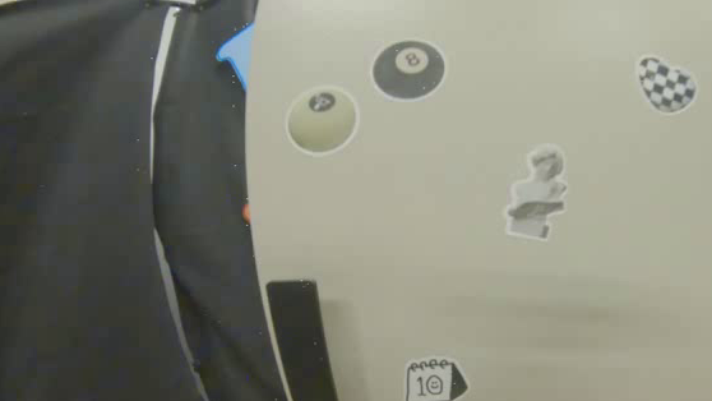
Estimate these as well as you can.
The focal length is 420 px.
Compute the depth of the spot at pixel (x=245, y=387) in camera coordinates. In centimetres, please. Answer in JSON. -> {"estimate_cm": 94.0}
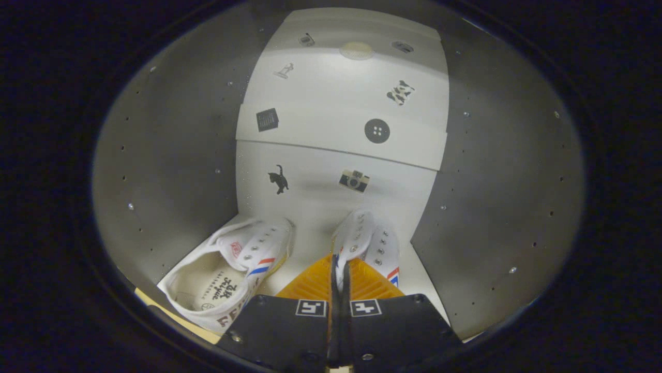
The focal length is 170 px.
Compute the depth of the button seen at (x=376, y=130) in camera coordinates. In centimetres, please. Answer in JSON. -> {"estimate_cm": 23.1}
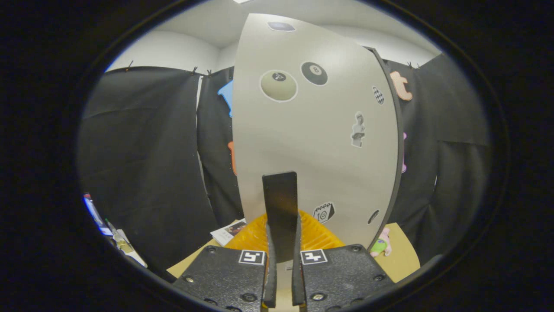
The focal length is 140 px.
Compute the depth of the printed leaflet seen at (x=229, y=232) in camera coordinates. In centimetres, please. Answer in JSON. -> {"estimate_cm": 58.0}
